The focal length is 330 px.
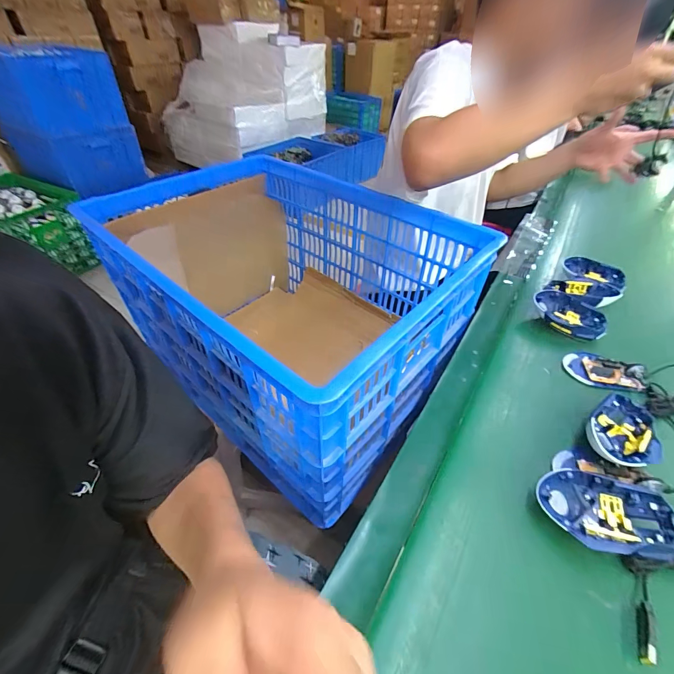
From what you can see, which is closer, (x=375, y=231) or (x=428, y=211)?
(x=428, y=211)

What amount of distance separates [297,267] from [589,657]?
36.15 inches

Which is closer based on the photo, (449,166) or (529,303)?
(449,166)

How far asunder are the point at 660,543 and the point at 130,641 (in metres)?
0.50

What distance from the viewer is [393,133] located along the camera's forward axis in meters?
0.74

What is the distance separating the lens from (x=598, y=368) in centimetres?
51.6

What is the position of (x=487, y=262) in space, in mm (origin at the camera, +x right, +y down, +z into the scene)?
(245, -121, 540)

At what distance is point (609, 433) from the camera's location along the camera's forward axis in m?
0.43

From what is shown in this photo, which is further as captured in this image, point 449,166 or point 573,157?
point 573,157

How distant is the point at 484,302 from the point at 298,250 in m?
0.53

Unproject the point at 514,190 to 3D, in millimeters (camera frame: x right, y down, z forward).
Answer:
(491, -407, 918)

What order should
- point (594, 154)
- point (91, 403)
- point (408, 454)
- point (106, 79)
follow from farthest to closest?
point (106, 79)
point (594, 154)
point (408, 454)
point (91, 403)

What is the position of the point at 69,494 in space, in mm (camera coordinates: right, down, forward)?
(-171, 100, 211)

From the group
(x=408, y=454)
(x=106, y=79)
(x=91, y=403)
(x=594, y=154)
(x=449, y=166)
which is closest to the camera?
(x=91, y=403)

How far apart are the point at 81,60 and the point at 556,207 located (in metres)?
2.37

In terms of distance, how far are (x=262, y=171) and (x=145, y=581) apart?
813mm

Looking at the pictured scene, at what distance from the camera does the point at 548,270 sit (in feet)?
2.39

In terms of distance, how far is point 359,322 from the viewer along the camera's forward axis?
2.965 ft

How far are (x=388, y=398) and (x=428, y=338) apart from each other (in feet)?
0.38

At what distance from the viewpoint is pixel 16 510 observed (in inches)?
7.74

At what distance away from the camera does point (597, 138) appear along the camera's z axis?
0.71 meters

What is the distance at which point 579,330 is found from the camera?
56.6cm

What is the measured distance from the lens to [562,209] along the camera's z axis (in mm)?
966
